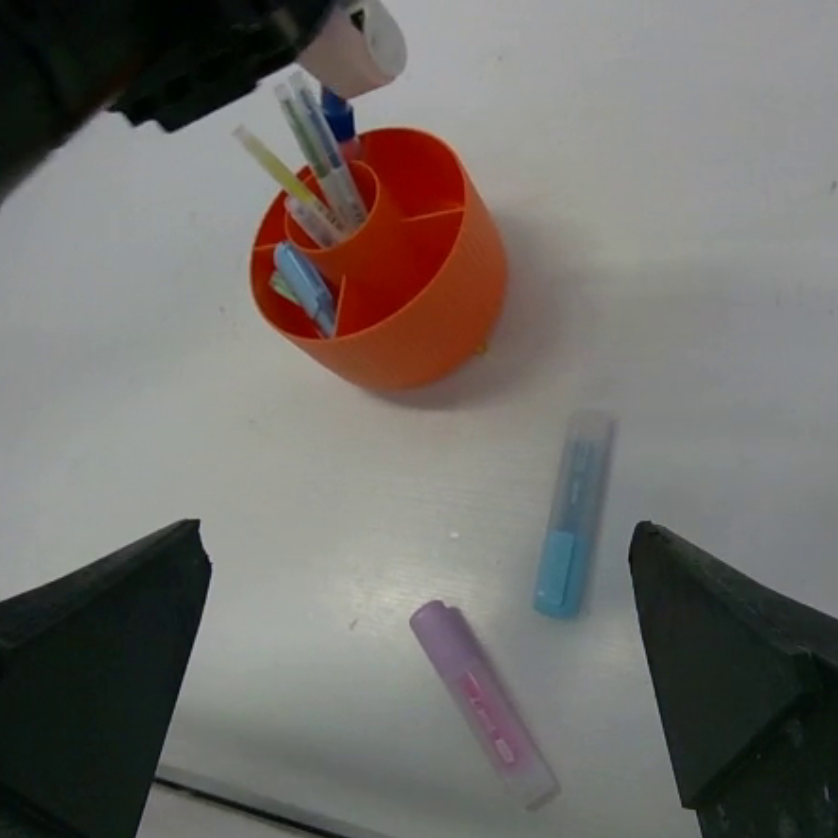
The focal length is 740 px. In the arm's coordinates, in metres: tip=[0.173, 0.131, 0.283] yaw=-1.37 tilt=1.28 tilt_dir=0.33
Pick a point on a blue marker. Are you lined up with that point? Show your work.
Blue marker: at (569, 546)
Where the gripper would land if lowered straight down: (660, 666)
Error right in the picture ≈ -0.039 m
Error up in the picture ≈ 0.062 m
Picture right, in the arm's axes = (cos(yaw), sin(yaw)) = (cos(-1.37), sin(-1.37)) = (0.199, -0.980)
Picture up, in the arm's axes = (-sin(yaw), cos(yaw)) = (0.980, 0.199)
Move = error right × picture right + error up × picture up = -0.039 × (0.199, -0.980) + 0.062 × (0.980, 0.199) = (0.053, 0.051) m
Target = tip + move = (0.173, 0.131) + (0.053, 0.051) = (0.226, 0.182) m
Length of the move = √(0.053² + 0.051²) = 0.074 m
Lined up (within 0.02 m)? 0.074 ≥ 0.02, so no
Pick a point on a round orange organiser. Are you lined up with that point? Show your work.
Round orange organiser: at (438, 240)
Where the gripper would land if lowered straight down: (660, 666)
Error right in the picture ≈ -0.086 m
Error up in the picture ≈ 0.232 m
Picture right, in the arm's axes = (cos(yaw), sin(yaw)) = (cos(-1.37), sin(-1.37)) = (0.199, -0.980)
Picture up, in the arm's axes = (-sin(yaw), cos(yaw)) = (0.980, 0.199)
Move = error right × picture right + error up × picture up = -0.086 × (0.199, -0.980) + 0.232 × (0.980, 0.199) = (0.210, 0.130) m
Target = tip + move = (0.173, 0.131) + (0.210, 0.130) = (0.383, 0.261) m
Length of the move = √(0.210² + 0.130²) = 0.247 m
Lined up (within 0.02 m)? 0.247 ≥ 0.02, so no
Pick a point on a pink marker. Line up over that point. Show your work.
Pink marker: at (448, 640)
Where the gripper would land if lowered straight down: (660, 666)
Error right in the picture ≈ -0.114 m
Error up in the picture ≈ 0.017 m
Picture right, in the arm's axes = (cos(yaw), sin(yaw)) = (cos(-1.37), sin(-1.37)) = (0.199, -0.980)
Picture up, in the arm's axes = (-sin(yaw), cos(yaw)) = (0.980, 0.199)
Move = error right × picture right + error up × picture up = -0.114 × (0.199, -0.980) + 0.017 × (0.980, 0.199) = (-0.006, 0.115) m
Target = tip + move = (0.173, 0.131) + (-0.006, 0.115) = (0.167, 0.246) m
Length of the move = √((-0.006)² + 0.115²) = 0.115 m
Already lined up (within 0.02 m)? 0.115 ≥ 0.02, so no
